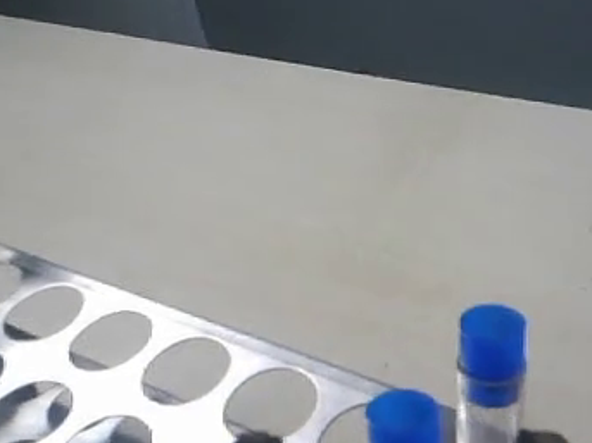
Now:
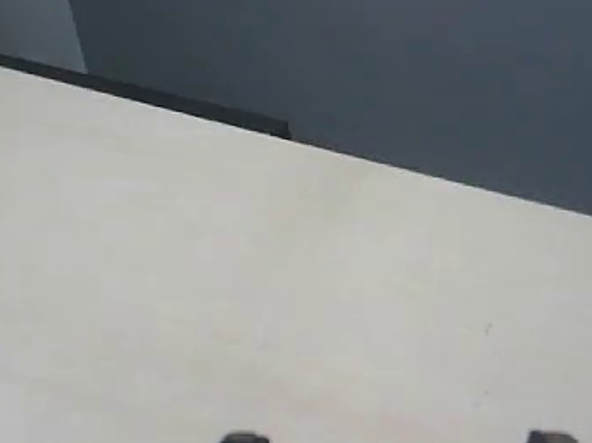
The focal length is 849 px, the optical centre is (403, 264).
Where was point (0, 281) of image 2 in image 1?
[151, 208]
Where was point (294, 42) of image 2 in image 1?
[395, 9]
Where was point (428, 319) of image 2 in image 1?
[535, 221]
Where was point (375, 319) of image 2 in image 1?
[485, 223]
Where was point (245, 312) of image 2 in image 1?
[366, 223]
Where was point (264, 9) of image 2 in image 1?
out of view
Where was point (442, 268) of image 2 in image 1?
[547, 178]
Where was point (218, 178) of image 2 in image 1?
[334, 115]
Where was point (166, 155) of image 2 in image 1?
[286, 100]
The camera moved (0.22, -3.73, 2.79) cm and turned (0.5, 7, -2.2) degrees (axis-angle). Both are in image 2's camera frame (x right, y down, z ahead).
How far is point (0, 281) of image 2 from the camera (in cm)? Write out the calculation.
Match in image 1: (151, 208)
Lens distortion: small
Without the rotation = (151, 208) rotated by (-0.5, -7, 2.2) degrees = (36, 201)
Parallax in y = 201 - 281 = -80 px
Pixels from centre = 201 - 264 = -63 px
Depth = (focal length * move down - pixels from centre * move ahead) / parallax = (849 * (-3.73) - (-63) * 2.79) / (-80) = (-3166.77 - (-175.77)) / (-80) = -2991 / (-80) = 37.4 cm
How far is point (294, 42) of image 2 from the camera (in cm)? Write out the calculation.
Match in image 1: (395, 9)
Lens distortion: small
Without the rotation = (395, 9) rotated by (-0.5, -7, 2.2) degrees = (301, 13)
Parallax in y = 13 - 42 = -29 px
Pixels from centre = 13 - 264 = -251 px
Depth = (focal length * move down - pixels from centre * move ahead) / parallax = (849 * (-3.73) - (-251) * 2.79) / (-29) = (-3166.77 - (-700.29)) / (-29) = -2466.48 / (-29) = 85.1 cm
